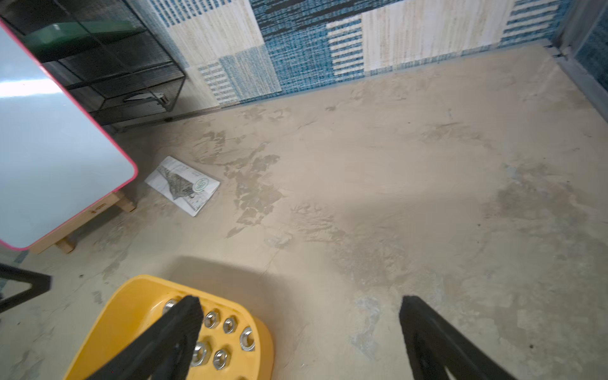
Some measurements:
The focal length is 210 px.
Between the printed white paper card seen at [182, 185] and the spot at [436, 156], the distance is 489 millimeters.
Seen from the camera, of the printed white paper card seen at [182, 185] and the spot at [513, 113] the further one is the printed white paper card seen at [182, 185].
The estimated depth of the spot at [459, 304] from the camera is 231 millimeters.
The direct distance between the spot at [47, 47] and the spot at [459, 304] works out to 752 millimeters.
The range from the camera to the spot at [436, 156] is 328 millimeters.
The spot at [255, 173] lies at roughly 427 millimeters from the camera.
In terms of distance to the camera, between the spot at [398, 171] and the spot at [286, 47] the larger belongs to the spot at [286, 47].
